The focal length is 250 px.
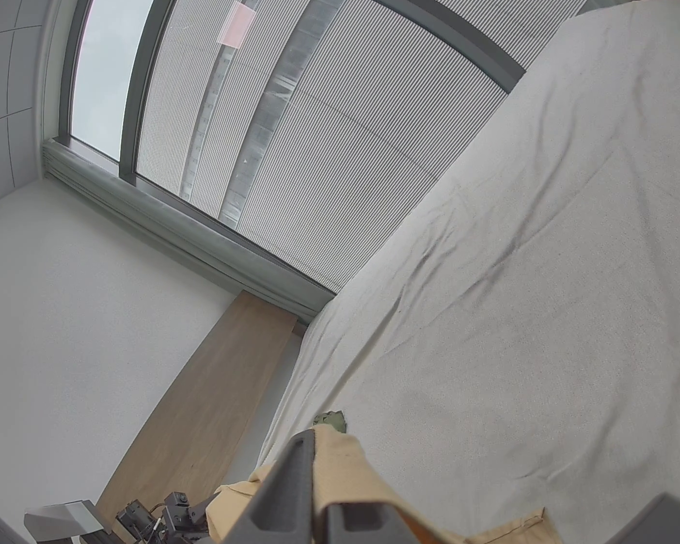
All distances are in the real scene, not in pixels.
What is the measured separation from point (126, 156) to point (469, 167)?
1880mm

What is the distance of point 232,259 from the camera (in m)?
1.316

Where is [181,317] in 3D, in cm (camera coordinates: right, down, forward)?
(-86.0, 23.2, 119.4)

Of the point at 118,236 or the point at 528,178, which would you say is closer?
the point at 528,178

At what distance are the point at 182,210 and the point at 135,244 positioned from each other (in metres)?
0.415

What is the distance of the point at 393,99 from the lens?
0.951 m

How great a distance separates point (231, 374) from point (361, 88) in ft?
4.607

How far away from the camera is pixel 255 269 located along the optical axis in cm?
134.3

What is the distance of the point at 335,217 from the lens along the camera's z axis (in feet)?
4.162

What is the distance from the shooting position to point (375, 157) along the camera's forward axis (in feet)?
3.570

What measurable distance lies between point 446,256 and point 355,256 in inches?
31.83

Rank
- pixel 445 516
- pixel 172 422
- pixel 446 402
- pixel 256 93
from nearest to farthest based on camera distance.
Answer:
pixel 445 516 < pixel 446 402 < pixel 172 422 < pixel 256 93

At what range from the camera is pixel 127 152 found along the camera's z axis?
1.207m

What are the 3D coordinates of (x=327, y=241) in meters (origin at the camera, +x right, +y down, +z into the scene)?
(-0.066, -0.165, 1.344)

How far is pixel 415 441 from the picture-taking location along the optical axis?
0.312 metres

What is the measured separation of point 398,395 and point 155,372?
109.9 centimetres

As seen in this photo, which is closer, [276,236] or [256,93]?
[256,93]

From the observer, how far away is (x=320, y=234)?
1.332 m

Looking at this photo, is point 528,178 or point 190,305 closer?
point 528,178

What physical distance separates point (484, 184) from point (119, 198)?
1805 millimetres

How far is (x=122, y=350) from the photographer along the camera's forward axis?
34.80 inches

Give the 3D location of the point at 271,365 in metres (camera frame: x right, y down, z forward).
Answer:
(-0.350, 0.477, 1.202)

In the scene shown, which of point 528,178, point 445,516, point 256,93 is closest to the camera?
point 445,516
